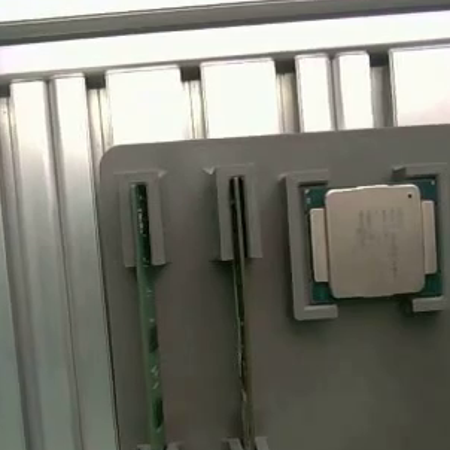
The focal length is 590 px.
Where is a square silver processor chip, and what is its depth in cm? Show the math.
Position in the image: (373, 222)
Edge pixels: (372, 186), (379, 296)
Size in pixels = √((379 − 372)² + (296 − 186)²) = 110 px
Physical size ≈ 4.3 cm
Distance = focal length × physical size ÷ size in pixels = 590 × 4.3 ÷ 110 = 23.1 cm
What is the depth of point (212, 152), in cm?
24.0
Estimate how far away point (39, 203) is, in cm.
24.7
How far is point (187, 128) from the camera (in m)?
0.247
